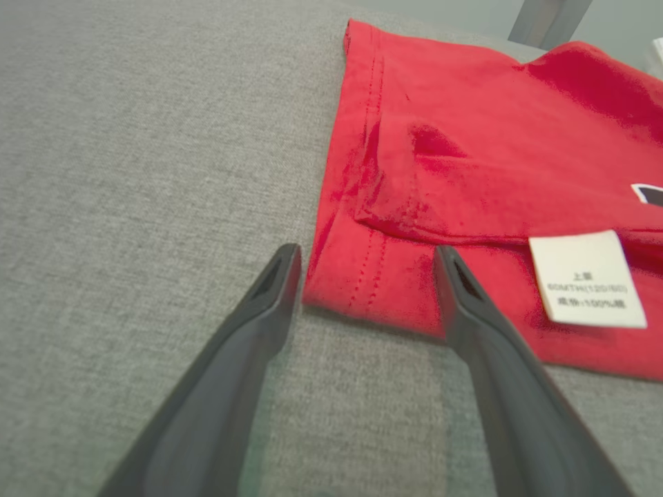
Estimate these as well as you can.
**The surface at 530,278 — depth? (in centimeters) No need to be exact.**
11

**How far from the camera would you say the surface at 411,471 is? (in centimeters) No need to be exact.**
8

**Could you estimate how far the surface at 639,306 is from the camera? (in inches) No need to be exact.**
3

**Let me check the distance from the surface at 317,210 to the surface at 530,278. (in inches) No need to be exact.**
3

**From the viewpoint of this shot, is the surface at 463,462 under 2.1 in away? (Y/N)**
N

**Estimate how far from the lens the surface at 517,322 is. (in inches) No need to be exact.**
4

